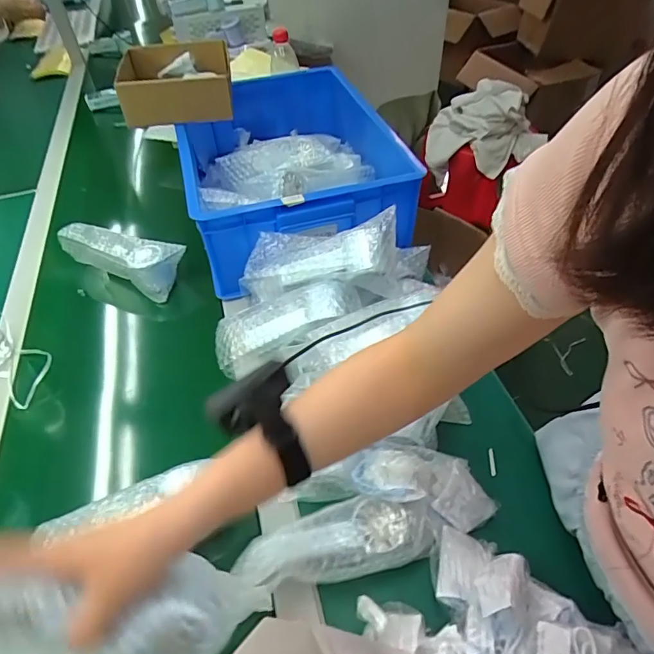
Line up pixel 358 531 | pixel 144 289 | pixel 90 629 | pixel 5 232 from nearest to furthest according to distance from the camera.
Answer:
1. pixel 90 629
2. pixel 358 531
3. pixel 144 289
4. pixel 5 232

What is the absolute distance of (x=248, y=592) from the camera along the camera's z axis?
0.34 metres

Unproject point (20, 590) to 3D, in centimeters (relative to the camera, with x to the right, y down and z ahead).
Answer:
(-18.9, 16.3, 28.9)

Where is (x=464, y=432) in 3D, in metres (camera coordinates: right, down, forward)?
(0.167, 0.128, 0.568)

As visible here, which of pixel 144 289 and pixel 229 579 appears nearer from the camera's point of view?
pixel 229 579

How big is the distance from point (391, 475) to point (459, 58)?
2.63m

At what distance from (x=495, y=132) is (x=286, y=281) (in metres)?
1.05

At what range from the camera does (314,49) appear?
1.40 metres

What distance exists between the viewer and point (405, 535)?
17.05 inches

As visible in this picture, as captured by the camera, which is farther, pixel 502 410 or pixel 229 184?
pixel 229 184

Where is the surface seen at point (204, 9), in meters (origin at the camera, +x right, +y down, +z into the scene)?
(-0.328, -0.850, 1.253)

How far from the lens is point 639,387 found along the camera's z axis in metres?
0.22

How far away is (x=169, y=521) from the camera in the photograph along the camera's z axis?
0.32 meters

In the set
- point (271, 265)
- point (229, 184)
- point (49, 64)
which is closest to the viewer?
point (271, 265)

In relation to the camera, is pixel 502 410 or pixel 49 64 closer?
pixel 502 410

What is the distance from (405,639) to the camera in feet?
1.33

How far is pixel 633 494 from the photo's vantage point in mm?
245

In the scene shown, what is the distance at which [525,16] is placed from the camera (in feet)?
7.54

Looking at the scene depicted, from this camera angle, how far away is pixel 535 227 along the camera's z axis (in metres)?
0.23

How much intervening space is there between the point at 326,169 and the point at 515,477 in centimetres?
54.6

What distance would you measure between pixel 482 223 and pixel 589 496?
1.53 meters

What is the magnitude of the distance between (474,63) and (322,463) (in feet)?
8.11

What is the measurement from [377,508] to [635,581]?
21.0cm
